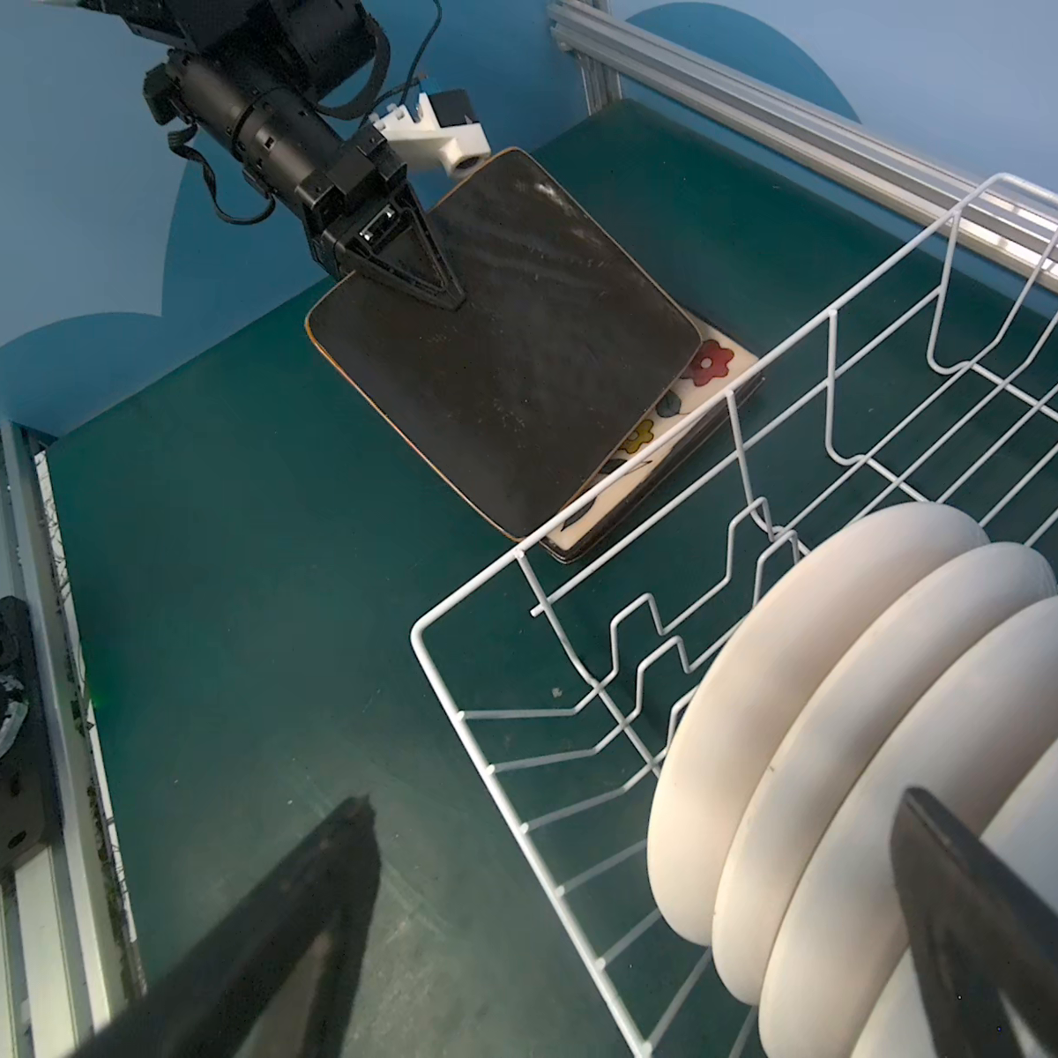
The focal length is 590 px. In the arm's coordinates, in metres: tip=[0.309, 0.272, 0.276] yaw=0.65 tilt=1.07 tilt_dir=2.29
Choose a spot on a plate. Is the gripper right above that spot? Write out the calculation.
Plate: pixel (813, 614)
Spot straight below the gripper: (666, 883)
Gap right in the picture: about 0.052 m
Gap up in the picture: about 0.065 m
Picture right, in the arm's axes = (cos(yaw), sin(yaw)) = (cos(0.65), sin(0.65)) = (0.796, 0.605)
Picture up, in the arm's axes = (-sin(yaw), cos(yaw)) = (-0.605, 0.796)
Move = gap right * picture right + gap up * picture up = 0.052 * (0.796, 0.605) + 0.065 * (-0.605, 0.796) = (0.002, 0.083) m
New position = tip + move = (0.309, 0.272) + (0.002, 0.083) = (0.311, 0.355) m
Distance to move = sqrt(0.002^2 + 0.083^2) = 0.083 m
Lined up (within 0.02 m)? 0.083 >= 0.02, so no
